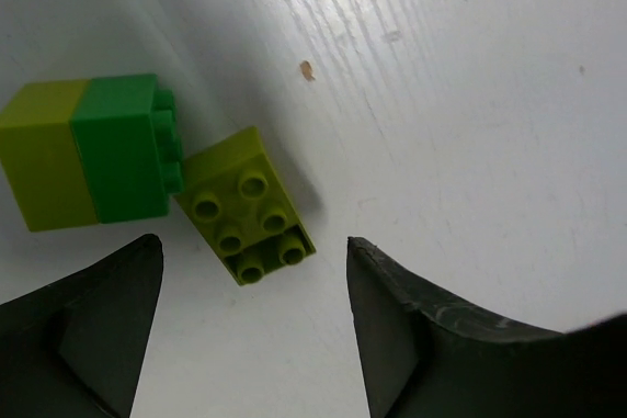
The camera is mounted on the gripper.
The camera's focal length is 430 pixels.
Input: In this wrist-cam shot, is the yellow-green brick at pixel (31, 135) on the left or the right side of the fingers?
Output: My answer: left.
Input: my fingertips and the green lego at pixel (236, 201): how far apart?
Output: Something like 21 mm.
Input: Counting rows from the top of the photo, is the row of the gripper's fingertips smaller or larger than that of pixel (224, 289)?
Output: The row number is smaller for the gripper's fingertips.
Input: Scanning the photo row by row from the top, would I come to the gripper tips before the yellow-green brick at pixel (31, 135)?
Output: No.
